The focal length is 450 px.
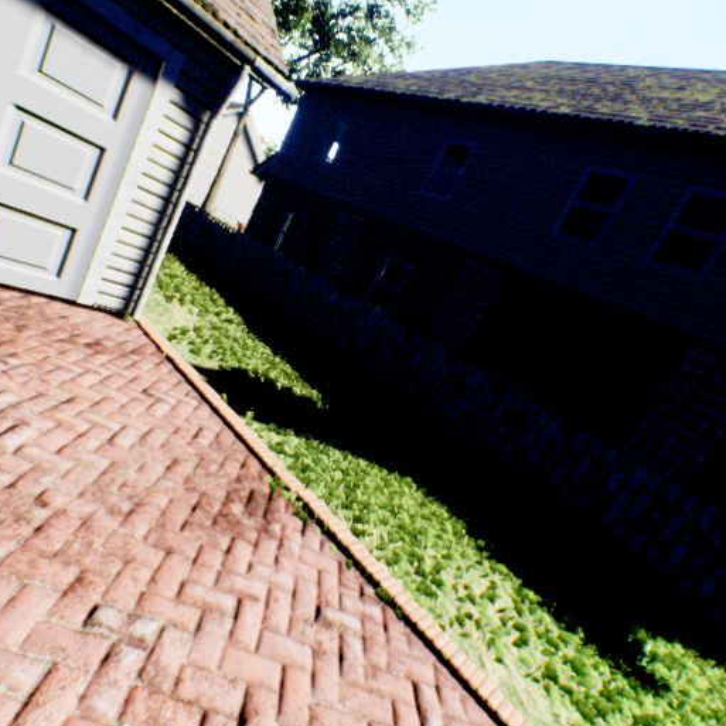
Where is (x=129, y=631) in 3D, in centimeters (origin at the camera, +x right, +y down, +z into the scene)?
(-112, 128, 209)

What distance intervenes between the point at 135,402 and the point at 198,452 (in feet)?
2.61

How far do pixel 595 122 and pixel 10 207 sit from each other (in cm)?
1086

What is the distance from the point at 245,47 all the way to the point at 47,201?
266cm

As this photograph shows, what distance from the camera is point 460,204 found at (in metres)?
12.2

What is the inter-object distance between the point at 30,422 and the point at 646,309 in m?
10.3

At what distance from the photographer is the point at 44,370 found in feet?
12.1

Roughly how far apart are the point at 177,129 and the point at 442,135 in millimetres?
9642

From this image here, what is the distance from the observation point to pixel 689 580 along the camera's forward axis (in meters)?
6.03

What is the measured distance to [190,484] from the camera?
131 inches

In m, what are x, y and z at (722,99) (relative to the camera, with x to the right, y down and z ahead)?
(8.26, -6.10, 11.11)

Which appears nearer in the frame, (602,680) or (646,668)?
(602,680)

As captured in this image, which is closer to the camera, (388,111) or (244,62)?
(244,62)

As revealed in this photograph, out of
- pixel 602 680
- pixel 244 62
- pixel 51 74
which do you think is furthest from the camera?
pixel 244 62

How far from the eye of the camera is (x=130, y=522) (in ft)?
8.83

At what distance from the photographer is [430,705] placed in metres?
2.67

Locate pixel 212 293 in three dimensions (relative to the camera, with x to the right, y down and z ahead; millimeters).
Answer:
(-2865, -1316, 8363)

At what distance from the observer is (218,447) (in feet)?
13.1

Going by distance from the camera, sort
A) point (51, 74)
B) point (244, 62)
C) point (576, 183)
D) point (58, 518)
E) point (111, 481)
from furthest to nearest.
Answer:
point (576, 183) → point (244, 62) → point (51, 74) → point (111, 481) → point (58, 518)

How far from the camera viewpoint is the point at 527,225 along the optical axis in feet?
36.2

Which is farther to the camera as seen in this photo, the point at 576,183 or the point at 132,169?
the point at 576,183

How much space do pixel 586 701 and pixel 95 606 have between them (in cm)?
333

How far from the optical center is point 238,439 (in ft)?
14.2
